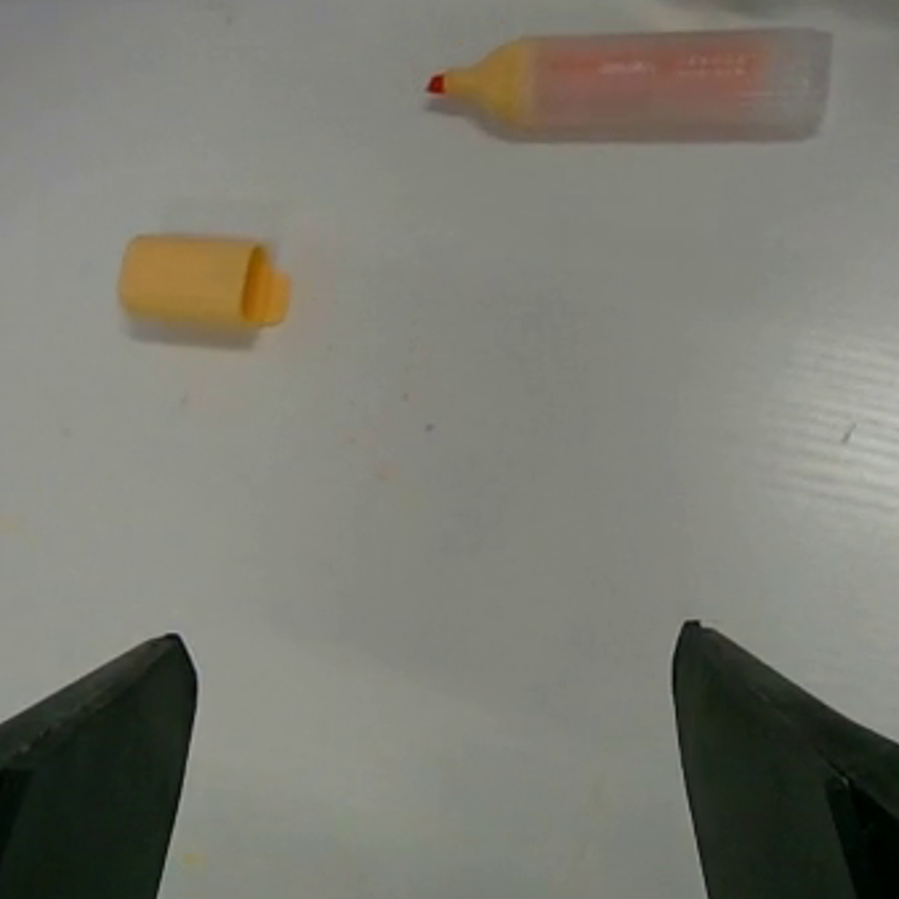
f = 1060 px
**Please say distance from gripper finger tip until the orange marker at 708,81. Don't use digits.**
one hundred seventy-seven millimetres

